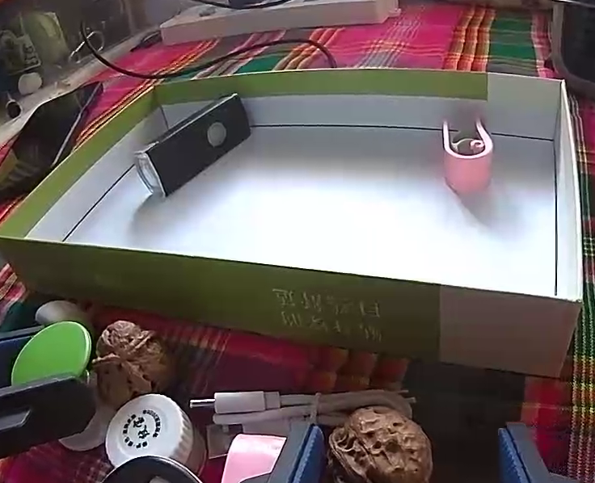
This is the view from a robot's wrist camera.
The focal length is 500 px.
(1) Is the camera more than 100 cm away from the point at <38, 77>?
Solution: No.
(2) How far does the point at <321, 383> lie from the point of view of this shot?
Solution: The estimated depth of the point at <321, 383> from the camera is 15.1 cm.
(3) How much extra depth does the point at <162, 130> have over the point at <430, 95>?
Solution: The camera's distance to the point at <162, 130> is greater than its distance to the point at <430, 95> by 7.5 cm.
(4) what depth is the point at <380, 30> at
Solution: The camera is separated from the point at <380, 30> by 41.5 cm.
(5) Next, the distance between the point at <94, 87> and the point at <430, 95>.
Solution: A string stretched from the point at <94, 87> to the point at <430, 95> would measure 32.3 cm.
